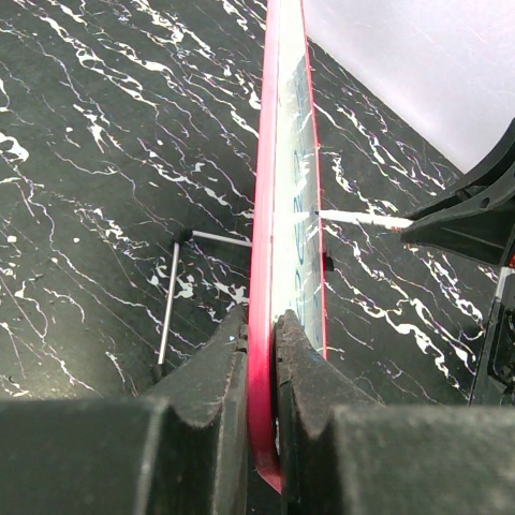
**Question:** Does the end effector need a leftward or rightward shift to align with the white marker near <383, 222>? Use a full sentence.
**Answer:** Compared with the jaws, the white marker near <383, 222> is off to the right.

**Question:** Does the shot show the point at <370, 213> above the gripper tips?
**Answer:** Yes.

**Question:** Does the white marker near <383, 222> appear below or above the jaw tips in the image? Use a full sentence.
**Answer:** In the image, the white marker near <383, 222> is above the jaw tips.

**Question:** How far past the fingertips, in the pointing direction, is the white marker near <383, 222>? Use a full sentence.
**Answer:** The white marker near <383, 222> lies ahead of the gripper tips, along the gripper axis, by 19.5 cm.

